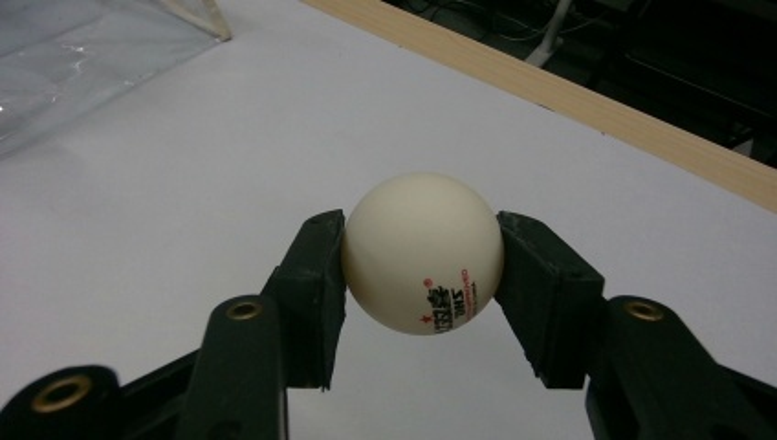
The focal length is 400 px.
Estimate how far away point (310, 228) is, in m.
0.09
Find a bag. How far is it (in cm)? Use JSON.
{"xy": [83, 55], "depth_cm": 33.1}
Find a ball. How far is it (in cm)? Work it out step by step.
Location: (422, 252)
Endpoints: (343, 253), (503, 253)
Span in pixels = 503 - 343 = 160 px
Real span ~ 3.4 cm
Distance = focal length * real span / span in pixels = 400 * 3.4 / 160 = 8.5 cm
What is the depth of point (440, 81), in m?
0.35
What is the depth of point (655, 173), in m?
0.31
